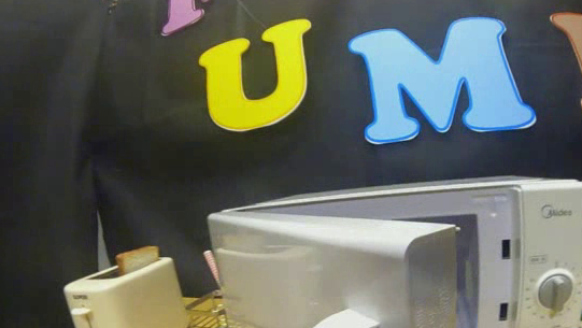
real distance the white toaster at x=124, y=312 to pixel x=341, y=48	717 millimetres.
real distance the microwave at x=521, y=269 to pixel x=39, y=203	1052 millimetres.
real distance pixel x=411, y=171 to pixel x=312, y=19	478 millimetres.
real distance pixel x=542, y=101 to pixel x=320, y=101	462 millimetres.
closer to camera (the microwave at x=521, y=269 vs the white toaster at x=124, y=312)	The microwave.
